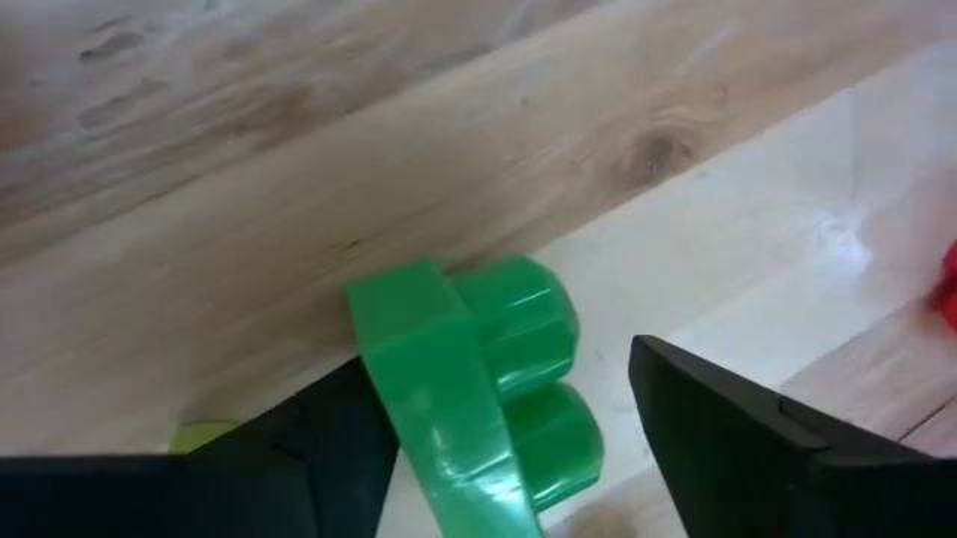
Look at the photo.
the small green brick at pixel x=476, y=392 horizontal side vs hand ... Left.
